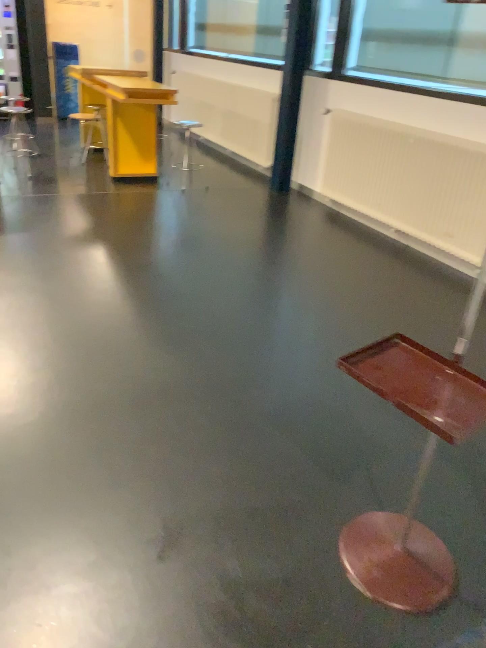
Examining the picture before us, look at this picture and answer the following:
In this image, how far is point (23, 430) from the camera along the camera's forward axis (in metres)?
1.99

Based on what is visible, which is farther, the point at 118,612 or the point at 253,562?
the point at 253,562

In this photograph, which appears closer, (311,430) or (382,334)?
(311,430)

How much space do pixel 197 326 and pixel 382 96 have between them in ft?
8.84

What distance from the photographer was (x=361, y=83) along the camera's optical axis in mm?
4422

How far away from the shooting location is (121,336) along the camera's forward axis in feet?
8.69

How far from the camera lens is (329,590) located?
59.3 inches

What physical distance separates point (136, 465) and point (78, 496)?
0.22m

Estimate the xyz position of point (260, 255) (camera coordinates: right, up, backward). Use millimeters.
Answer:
(132, 432, -3789)

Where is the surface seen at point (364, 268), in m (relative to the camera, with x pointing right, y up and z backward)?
(0.85, 0.34, -3.74)

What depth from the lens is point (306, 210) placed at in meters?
4.90

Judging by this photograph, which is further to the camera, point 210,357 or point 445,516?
point 210,357

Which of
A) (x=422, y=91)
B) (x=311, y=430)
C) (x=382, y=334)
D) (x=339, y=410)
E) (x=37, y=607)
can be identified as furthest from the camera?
(x=422, y=91)

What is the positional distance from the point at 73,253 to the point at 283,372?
72.1 inches

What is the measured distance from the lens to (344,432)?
2.12 meters

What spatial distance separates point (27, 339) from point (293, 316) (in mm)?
1374

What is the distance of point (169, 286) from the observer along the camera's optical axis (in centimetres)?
322

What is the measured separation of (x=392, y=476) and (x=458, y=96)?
2901mm

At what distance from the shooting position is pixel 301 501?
5.85 ft

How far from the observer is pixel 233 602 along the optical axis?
1.44 m

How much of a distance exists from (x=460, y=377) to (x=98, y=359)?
167 cm

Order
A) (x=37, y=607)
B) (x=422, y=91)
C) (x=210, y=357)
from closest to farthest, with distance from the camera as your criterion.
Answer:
(x=37, y=607), (x=210, y=357), (x=422, y=91)

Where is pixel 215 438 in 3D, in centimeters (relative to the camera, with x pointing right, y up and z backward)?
(-10, -46, -203)
